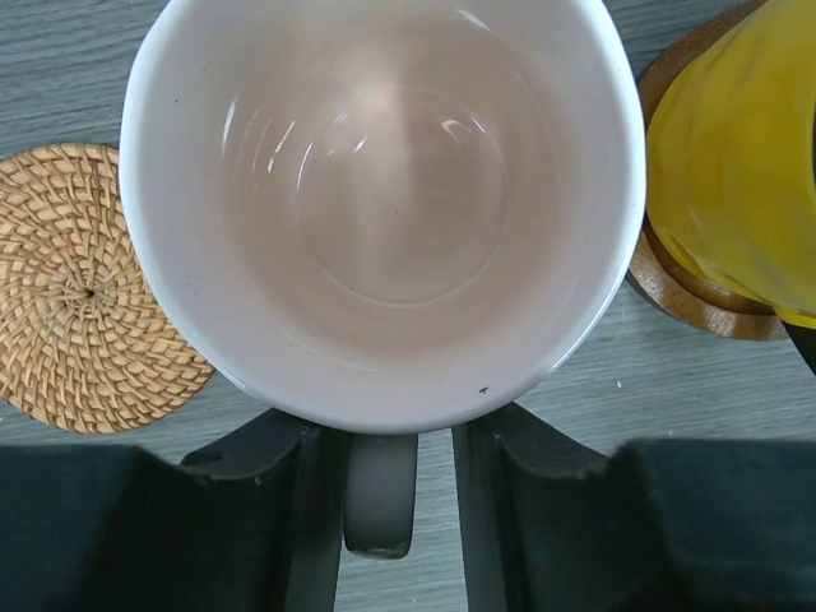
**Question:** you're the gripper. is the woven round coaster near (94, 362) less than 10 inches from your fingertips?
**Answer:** Yep.

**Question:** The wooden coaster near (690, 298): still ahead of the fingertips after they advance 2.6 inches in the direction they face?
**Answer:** Nope.

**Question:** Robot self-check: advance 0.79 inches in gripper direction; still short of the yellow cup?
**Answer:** Nope.

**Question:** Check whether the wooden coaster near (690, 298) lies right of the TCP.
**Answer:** Yep.

